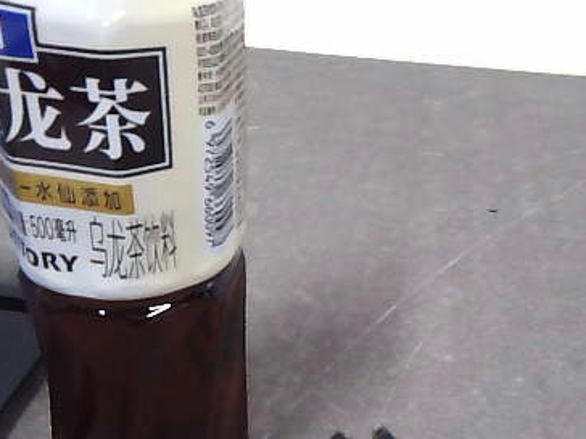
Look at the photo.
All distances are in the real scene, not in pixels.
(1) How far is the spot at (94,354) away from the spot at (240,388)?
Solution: It comes to 5.3 cm.
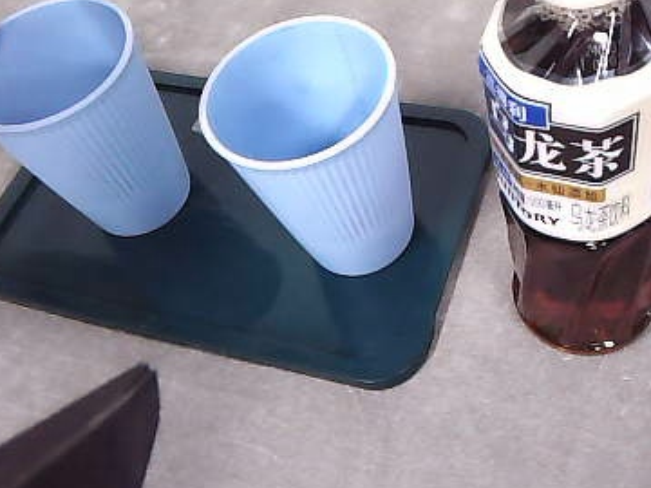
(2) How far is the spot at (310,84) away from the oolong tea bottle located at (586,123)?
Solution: It comes to 17.8 cm.
